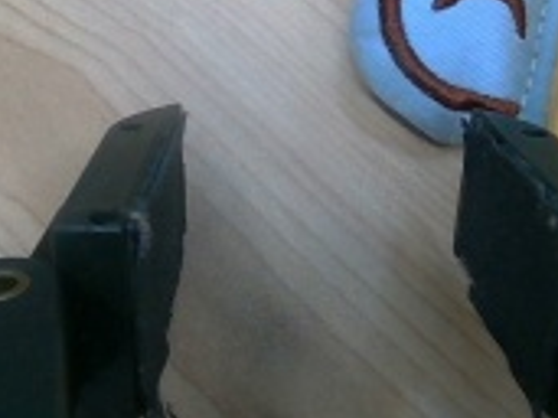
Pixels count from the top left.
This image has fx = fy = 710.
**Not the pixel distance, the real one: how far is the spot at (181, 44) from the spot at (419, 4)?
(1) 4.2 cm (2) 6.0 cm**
(1) 4.2 cm

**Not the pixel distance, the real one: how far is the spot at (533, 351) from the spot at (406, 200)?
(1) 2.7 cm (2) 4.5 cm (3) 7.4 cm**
(2) 4.5 cm

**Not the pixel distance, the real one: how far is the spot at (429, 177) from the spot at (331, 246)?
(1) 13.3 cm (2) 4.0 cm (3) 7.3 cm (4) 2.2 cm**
(4) 2.2 cm

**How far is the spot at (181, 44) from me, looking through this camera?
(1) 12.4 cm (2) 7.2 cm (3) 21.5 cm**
(1) 12.4 cm

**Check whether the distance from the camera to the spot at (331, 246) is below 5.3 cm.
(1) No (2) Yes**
(1) No

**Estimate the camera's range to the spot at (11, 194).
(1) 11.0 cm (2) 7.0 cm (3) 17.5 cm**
(1) 11.0 cm

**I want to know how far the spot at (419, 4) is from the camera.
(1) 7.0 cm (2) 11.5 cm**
(2) 11.5 cm

